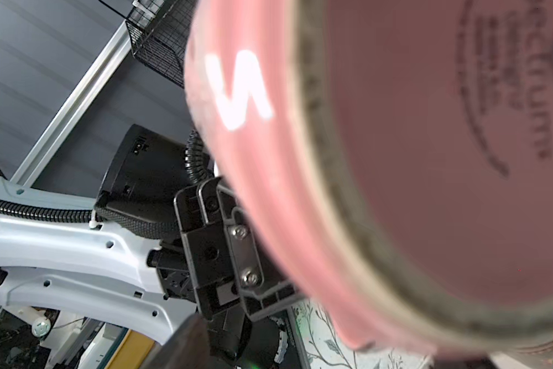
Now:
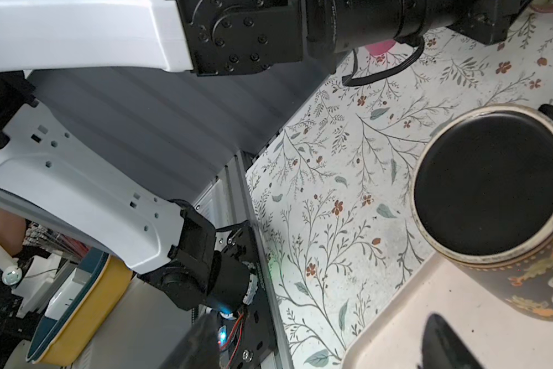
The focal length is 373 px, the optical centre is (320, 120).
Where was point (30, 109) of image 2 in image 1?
moved
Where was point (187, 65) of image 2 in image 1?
moved
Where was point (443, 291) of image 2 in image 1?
hidden
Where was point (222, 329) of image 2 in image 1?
out of view
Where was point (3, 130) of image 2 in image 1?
moved
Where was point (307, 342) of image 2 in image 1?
out of view
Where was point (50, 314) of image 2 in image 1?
out of view
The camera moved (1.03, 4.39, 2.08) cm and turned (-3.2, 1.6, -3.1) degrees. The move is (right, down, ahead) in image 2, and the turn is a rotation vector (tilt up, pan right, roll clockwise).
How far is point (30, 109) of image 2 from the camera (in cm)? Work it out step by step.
Match in image 1: it moved, so can't triangulate
Estimated depth ~ 32.6 cm
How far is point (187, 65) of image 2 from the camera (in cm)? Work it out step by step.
Match in image 1: it moved, so can't triangulate
Estimated depth ~ 24.8 cm
